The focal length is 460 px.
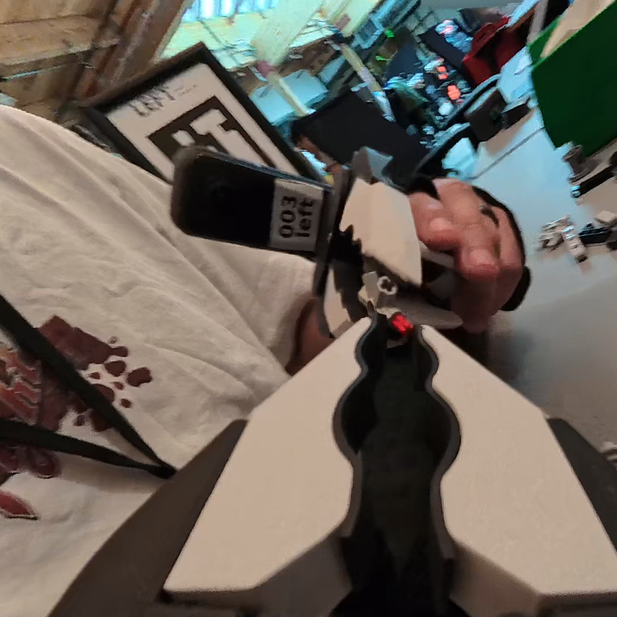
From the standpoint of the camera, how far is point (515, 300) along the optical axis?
0.275 metres

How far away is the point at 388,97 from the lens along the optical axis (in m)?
4.463

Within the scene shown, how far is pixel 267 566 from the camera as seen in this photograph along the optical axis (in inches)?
2.55

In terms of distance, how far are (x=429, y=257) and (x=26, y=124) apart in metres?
0.345

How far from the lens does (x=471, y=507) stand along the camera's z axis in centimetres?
6.8

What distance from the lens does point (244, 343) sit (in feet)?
1.315

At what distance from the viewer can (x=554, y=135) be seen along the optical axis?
1.482 ft

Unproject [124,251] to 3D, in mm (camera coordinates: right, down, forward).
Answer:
(-127, -37, 387)

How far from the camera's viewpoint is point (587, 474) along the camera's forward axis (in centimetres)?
7.0

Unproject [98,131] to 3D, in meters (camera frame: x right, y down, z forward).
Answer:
(-0.271, -0.231, 0.760)

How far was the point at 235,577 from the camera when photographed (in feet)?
0.210

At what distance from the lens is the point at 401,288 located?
155 mm

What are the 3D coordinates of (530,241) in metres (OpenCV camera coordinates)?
(0.205, -0.061, 0.405)
